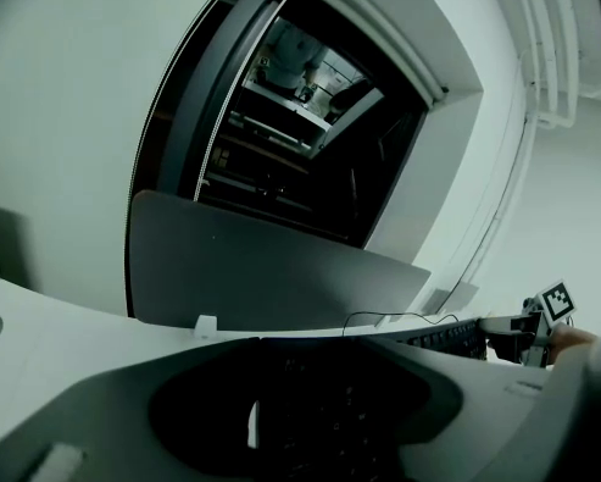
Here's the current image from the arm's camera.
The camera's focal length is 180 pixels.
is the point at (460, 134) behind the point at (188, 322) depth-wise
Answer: Yes
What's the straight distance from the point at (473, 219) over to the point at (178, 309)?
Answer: That's roughly 134.6 centimeters.
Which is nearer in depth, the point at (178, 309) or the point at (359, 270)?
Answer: The point at (178, 309) is closer to the camera.
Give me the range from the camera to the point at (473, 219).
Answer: The depth is 80.9 centimeters.
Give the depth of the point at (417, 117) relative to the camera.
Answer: Around 65.1 centimeters.
